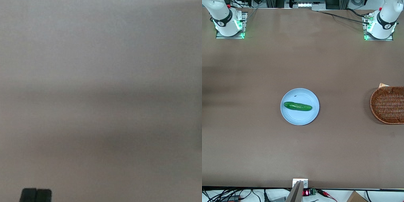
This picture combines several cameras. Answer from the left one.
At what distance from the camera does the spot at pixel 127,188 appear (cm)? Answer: ~57.6 centimetres
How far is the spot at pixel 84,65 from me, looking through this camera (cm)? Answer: ~52.7 centimetres
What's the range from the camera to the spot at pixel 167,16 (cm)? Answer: ~52.1 centimetres
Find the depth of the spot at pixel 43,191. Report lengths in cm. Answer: ~14.1 centimetres
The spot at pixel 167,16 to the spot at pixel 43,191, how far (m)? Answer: ~0.442 metres
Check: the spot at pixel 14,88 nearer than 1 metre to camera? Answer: yep
